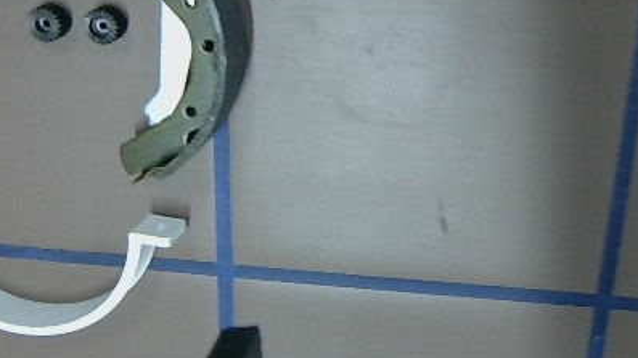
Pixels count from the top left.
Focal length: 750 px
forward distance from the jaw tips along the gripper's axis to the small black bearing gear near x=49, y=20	11.7 inches
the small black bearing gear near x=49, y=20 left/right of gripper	left
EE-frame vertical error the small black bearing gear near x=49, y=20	up 2.2 inches
